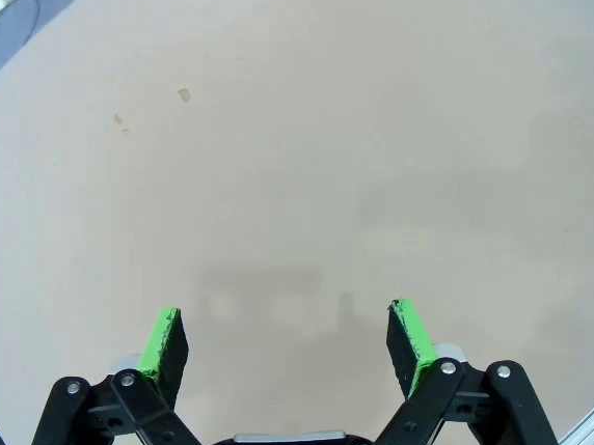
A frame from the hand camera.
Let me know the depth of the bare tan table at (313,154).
25.5 cm.
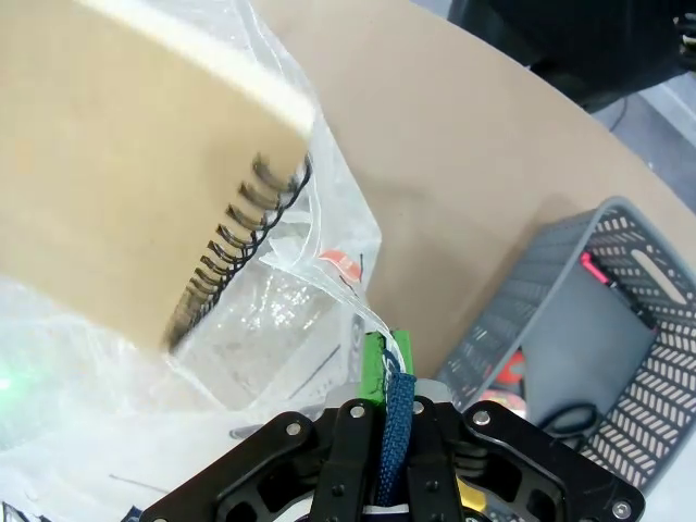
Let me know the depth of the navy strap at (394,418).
9.6 cm.
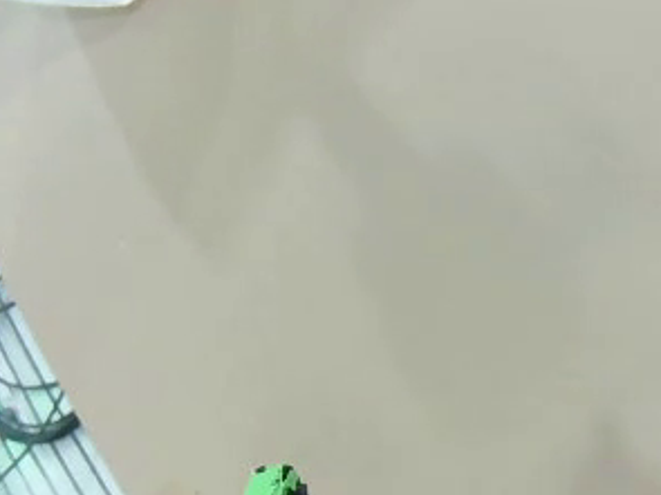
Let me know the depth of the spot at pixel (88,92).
66.2 cm.
